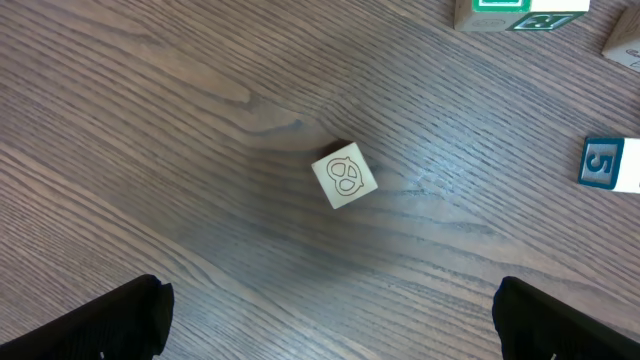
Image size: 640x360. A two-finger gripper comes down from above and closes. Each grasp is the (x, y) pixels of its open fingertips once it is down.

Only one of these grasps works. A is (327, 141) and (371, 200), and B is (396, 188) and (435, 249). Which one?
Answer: A

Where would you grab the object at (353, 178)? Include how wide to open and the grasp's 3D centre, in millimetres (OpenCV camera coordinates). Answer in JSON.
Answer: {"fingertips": [[310, 190], [380, 155]], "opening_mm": 52, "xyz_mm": [15, -5, 213]}

